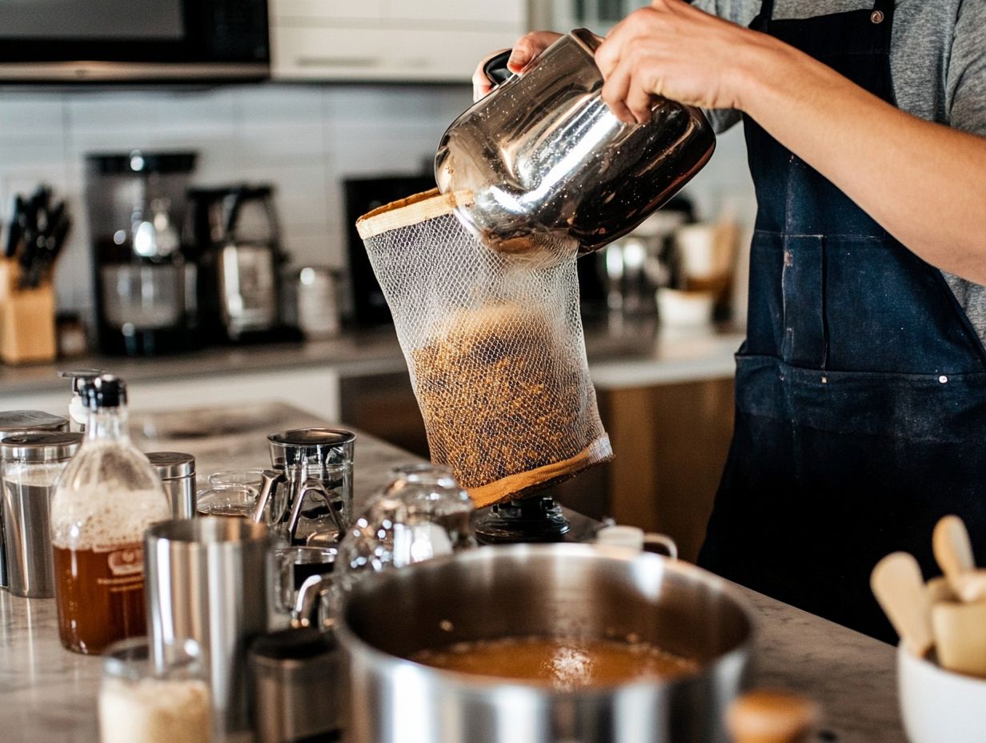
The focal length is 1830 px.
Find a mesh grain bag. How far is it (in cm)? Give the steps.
Pixel: (487, 351)
Edge pixels: (410, 199), (558, 480)
Apparent span = sqrt((558 - 410)^2 + (480 - 199)^2) = 318 px
True span: about 31.0 cm
Distance = focal length * true span / apparent span = 1830 * 31.0 / 318 = 178.4 cm
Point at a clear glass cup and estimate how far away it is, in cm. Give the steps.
Pixel: (407, 524)
Edge pixels: (335, 569), (464, 491)
Apparent span = sqrt((464 - 335)^2 + (569 - 491)^2) = 151 px
True span: about 12.1 cm
Distance = focal length * true span / apparent span = 1830 * 12.1 / 151 = 146.6 cm
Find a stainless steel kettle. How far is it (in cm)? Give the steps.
Pixel: (565, 155)
Edge pixels: (434, 170), (715, 139)
Apparent span = sqrt((715 - 434)^2 + (170 - 139)^2) = 283 px
True span: about 26.5 cm
Distance = focal length * true span / apparent span = 1830 * 26.5 / 283 = 171.4 cm
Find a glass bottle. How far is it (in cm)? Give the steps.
Pixel: (102, 526)
Edge pixels: (94, 652), (113, 376)
Apparent span = sqrt((113 - 94)^2 + (652 - 376)^2) = 277 px
True span: about 22.9 cm
Distance = focal length * true span / apparent span = 1830 * 22.9 / 277 = 151.3 cm
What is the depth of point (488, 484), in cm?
179.5
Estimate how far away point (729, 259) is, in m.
3.85
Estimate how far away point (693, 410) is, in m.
3.40
